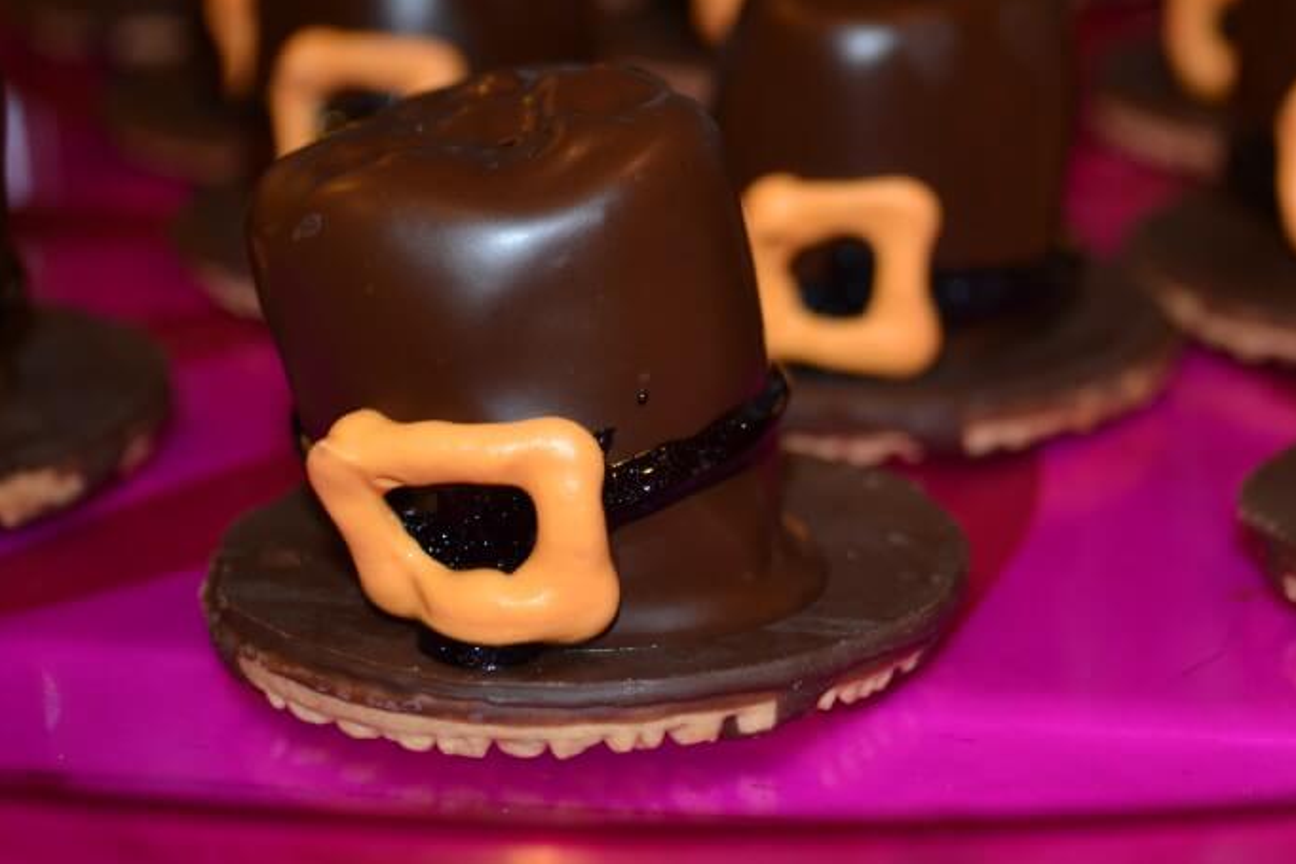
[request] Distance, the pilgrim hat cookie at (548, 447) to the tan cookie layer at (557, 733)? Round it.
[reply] 2 centimetres
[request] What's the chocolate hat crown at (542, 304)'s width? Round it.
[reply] 4 centimetres
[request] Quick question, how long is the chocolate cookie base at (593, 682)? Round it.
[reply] 6 centimetres
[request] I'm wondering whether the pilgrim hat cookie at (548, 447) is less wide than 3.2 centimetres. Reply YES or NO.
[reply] NO
